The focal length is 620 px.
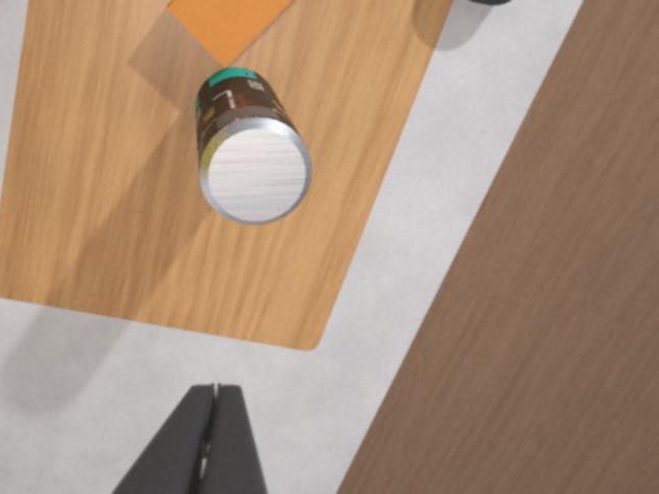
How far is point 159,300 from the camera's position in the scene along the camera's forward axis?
453 millimetres

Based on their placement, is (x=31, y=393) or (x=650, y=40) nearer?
(x=31, y=393)

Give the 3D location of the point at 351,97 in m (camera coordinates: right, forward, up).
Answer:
(0.015, 0.416, 0.100)

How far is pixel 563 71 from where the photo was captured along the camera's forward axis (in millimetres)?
1402

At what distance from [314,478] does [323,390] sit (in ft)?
0.327

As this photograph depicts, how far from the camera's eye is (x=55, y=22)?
1.176 ft

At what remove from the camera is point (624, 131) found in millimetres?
1502

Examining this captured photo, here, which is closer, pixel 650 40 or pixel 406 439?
pixel 650 40

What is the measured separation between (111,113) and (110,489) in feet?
1.067

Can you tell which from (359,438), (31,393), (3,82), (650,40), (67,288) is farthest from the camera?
(650,40)

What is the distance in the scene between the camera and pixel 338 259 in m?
0.469

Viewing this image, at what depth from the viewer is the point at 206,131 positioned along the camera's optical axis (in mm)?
297

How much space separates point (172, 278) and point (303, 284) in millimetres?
98

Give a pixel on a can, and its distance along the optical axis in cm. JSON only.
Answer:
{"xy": [248, 149], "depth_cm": 27.9}

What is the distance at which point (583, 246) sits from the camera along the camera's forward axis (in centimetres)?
162.8

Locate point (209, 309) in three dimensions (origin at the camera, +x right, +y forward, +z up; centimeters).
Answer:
(-9.1, 46.5, -4.7)

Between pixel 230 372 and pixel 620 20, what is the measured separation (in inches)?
50.34

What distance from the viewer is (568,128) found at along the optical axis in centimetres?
146.7
